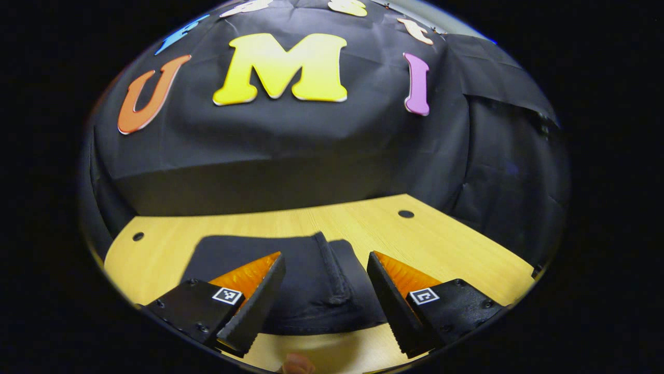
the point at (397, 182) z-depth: 0.509 m
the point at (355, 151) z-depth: 0.406 m
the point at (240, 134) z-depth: 0.293 m
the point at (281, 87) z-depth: 0.283 m
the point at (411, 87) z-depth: 0.391 m
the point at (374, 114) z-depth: 0.386 m
